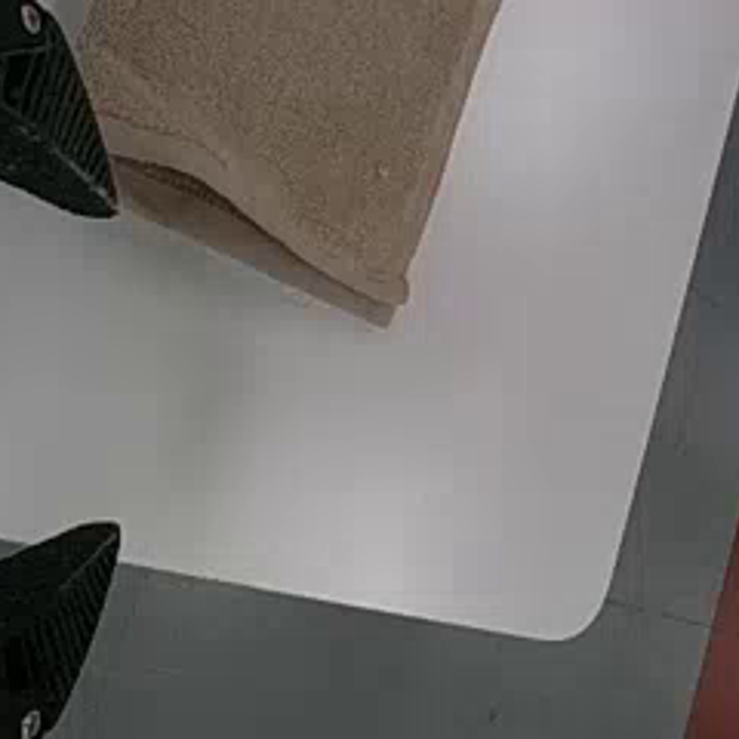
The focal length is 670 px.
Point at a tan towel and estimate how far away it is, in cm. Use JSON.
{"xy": [278, 103], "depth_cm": 28.1}
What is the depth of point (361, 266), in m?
0.302
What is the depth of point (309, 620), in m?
1.220
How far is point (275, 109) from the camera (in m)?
0.281
